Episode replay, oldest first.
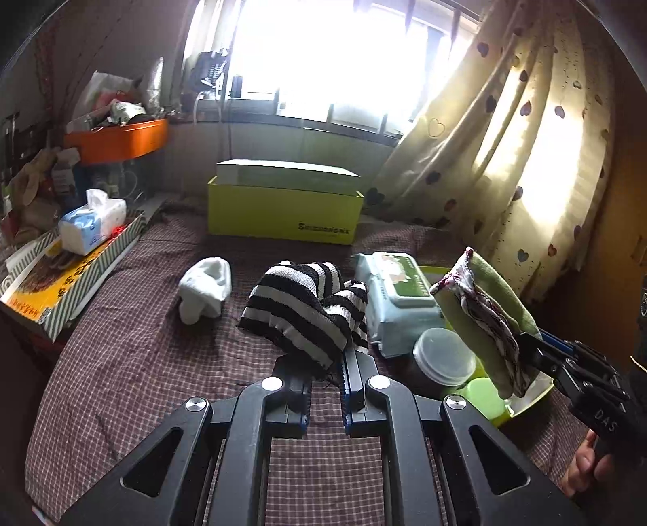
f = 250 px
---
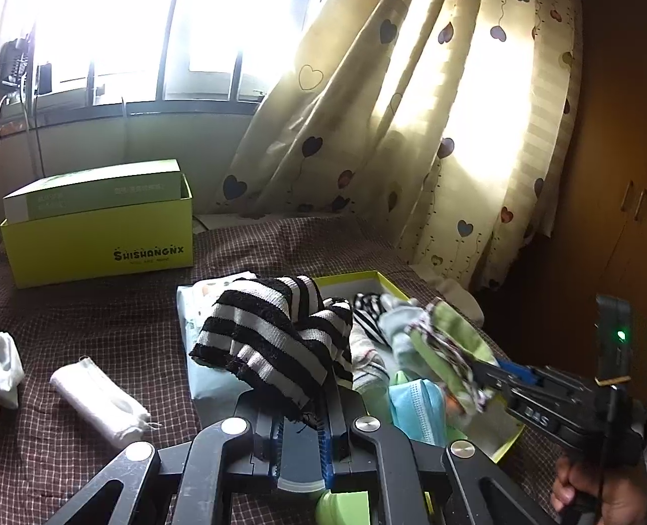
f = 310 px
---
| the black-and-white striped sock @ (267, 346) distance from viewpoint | 8.7 cm. |
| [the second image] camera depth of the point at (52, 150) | 37.9 cm. |
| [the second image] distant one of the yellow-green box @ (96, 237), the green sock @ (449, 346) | The yellow-green box. |
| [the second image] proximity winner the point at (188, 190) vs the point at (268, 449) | The point at (268, 449). |
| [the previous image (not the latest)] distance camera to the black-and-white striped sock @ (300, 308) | 9.1 cm. |
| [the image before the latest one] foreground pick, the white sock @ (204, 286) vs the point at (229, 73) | The white sock @ (204, 286). |
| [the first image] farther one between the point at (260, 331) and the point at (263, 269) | The point at (263, 269). |
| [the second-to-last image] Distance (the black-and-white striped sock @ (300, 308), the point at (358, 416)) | 4.4 cm. |
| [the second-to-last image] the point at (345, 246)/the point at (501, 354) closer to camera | The point at (501, 354). |
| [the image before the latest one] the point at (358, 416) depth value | 6.7 cm. |
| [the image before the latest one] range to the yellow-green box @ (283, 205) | 41.5 cm. |
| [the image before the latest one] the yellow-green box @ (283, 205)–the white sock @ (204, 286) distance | 21.6 cm. |
